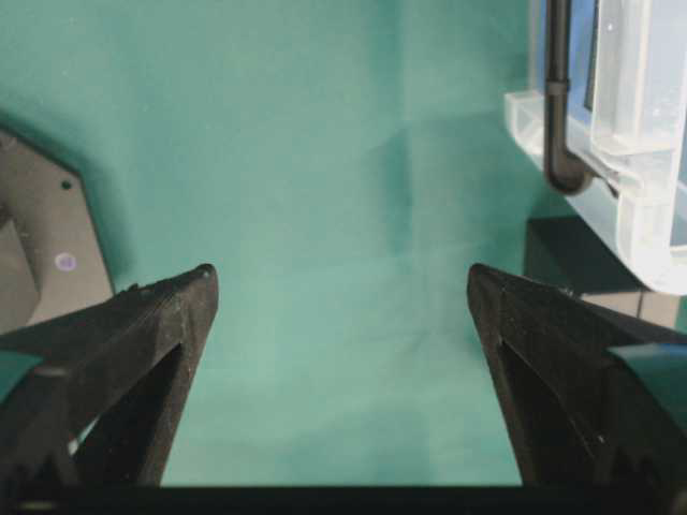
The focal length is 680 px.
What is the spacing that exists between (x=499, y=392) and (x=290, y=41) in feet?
0.847

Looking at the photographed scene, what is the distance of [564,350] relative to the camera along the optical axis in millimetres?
109

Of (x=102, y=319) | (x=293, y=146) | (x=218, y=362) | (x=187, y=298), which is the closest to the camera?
(x=102, y=319)

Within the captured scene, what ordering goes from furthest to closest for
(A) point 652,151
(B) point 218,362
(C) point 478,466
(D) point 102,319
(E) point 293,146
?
(C) point 478,466 > (B) point 218,362 > (E) point 293,146 > (A) point 652,151 > (D) point 102,319

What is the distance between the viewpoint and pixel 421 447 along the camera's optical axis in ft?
1.624

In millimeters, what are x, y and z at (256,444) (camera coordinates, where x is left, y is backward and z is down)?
(54, -483, 136)

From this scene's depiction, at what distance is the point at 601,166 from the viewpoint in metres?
0.263

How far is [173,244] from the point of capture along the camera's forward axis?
0.402m

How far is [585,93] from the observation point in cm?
30.0

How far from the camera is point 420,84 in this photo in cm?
37.0

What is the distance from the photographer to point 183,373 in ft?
0.469

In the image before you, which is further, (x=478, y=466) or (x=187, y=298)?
(x=478, y=466)

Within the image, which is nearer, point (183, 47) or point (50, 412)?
point (50, 412)

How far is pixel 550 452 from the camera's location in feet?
0.413

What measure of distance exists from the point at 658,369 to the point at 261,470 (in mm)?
436

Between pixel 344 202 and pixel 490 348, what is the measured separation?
0.257 metres

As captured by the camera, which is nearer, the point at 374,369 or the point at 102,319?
the point at 102,319

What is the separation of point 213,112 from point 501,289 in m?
0.262

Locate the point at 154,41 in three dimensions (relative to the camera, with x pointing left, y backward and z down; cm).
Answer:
(9.1, -34.8, -10.8)

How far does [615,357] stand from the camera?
99mm

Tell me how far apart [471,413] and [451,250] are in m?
0.134

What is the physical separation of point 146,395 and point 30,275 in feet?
0.927

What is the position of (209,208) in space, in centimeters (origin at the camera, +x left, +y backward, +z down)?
(7.0, -39.4, -2.5)
